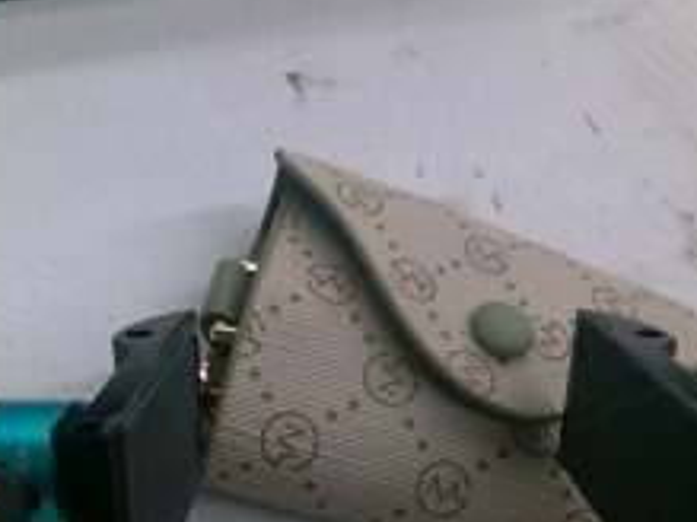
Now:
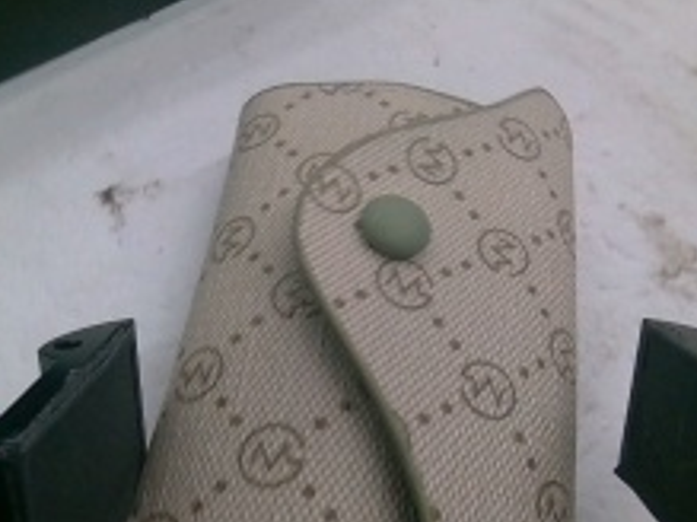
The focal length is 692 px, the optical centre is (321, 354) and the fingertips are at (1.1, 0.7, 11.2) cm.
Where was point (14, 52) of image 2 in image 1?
out of view
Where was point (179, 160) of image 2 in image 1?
[348, 70]
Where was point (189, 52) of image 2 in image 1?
out of view
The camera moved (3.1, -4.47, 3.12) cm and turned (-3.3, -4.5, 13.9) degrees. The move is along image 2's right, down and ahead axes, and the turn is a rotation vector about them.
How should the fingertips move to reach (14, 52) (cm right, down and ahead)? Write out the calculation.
Same point in image 1: out of view, so can't triangulate
Depth by eye ≈ 14.5 cm
Right of the camera = (x − centre x) × depth / focal length = (14 − 321) × 14.5 / 692 = -6.4 cm
Down from the camera = (y − centre y) × depth / focal length = (52 − 354) × 14.5 / 692 = -6.3 cm
From the fingertips = (right, down, depth) − fingertips = (-6.4, -6.3, 14.5) − (1.1, 0.7, 11.2) = (-7.5, -7.0, 3.3) cm
Would closing now pinch that exact spot? no
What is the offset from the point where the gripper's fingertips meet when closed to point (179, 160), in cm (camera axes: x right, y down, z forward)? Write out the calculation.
Same point in image 1: (348, 70)
Lens distortion: small
With the camera's turn undone = (348, 70) rotated by (3.3, 4.5, -13.9) degrees = (327, 17)
Parallax in x = 327 − 179 = 148 px
Pixels from centre = 327 − 321 = 6 px
Depth = (focal length × move right − pixels from centre × move ahead) / parallax = (692 × 3.1 − 6 × 3.12) / 148 = (2145.2 − 18.72) / 148 = 2126.48 / 148 = 14.4 cm
Right of the camera = (x − centre x) × depth / focal length = (179 − 321) × 14.4 / 692 = -3.0 cm
Down from the camera = (y − centre y) × depth / focal length = (160 − 354) × 14.4 / 692 = -4.0 cm
From the fingertips = (right, down, depth) − fingertips = (-3.0, -4.0, 14.4) − (1.1, 0.7, 11.2) = (-4.1, -4.7, 3.2) cm
Would closing now pinch that exact spot? no
